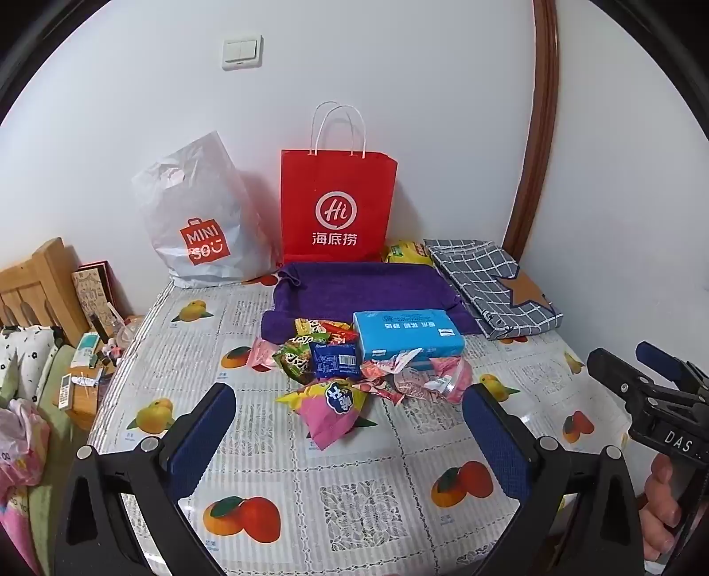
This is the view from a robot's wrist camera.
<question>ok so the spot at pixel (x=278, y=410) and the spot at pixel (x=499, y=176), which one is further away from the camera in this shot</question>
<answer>The spot at pixel (x=499, y=176)</answer>
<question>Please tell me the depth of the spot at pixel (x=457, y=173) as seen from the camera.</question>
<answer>623 millimeters</answer>
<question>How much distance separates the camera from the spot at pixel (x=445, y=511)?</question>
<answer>220 millimeters</answer>
